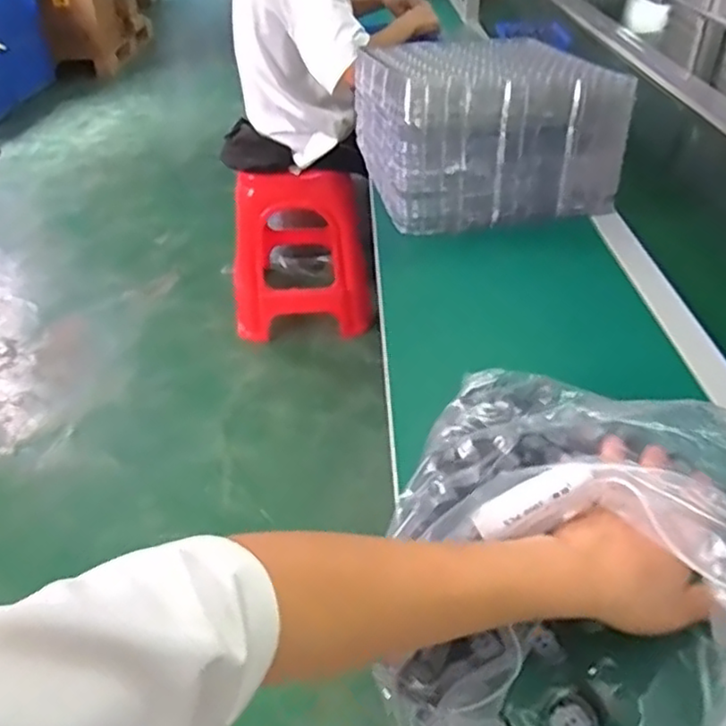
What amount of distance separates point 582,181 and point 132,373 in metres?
1.274

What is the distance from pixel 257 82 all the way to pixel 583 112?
2.833 ft

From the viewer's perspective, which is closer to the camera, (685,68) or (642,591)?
(642,591)

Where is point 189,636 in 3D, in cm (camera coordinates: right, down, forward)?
(-7.1, 11.1, 27.0)

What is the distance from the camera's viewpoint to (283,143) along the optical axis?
1550 millimetres

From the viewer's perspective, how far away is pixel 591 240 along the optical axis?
83.6 cm

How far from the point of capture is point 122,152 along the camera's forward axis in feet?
8.069

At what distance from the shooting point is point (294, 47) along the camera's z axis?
1.371 metres

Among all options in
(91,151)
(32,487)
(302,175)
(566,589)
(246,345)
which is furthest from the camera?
(91,151)

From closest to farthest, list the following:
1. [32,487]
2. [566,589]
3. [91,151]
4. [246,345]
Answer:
[566,589], [32,487], [246,345], [91,151]

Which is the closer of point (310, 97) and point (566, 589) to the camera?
point (566, 589)

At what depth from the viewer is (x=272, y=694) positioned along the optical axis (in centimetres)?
111.4

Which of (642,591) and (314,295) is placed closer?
(642,591)

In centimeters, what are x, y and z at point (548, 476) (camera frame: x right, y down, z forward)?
(11.8, 7.3, 42.5)

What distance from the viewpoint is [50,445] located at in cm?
145.3

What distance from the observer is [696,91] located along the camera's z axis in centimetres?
182.3

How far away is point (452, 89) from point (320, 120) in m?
0.748

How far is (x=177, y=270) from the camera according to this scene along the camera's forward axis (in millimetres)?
2001

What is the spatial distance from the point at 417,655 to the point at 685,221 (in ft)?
5.608

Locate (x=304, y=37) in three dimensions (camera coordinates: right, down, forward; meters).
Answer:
(-0.117, -0.648, 1.327)

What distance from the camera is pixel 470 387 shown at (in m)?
0.576

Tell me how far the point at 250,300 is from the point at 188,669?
1.517m

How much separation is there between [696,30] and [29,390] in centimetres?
200.2
